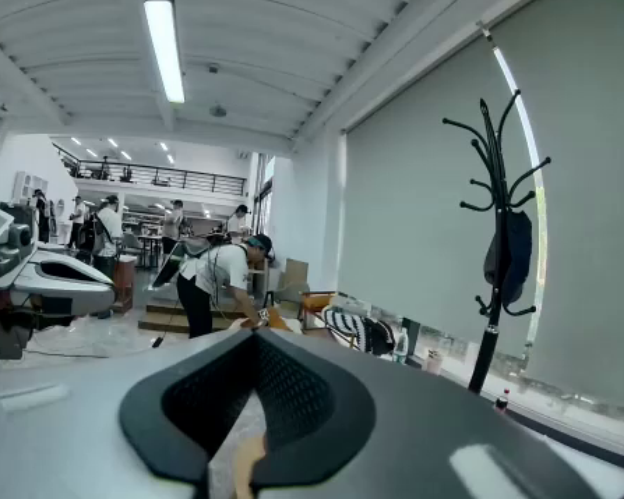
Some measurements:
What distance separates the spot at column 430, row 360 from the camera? ~1.14 metres
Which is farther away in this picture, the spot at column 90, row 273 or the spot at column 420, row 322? The spot at column 420, row 322
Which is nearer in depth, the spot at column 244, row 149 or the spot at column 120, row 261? The spot at column 120, row 261
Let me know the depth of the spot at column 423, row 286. ~1.42 metres
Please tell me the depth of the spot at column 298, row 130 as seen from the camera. ~2.93 metres
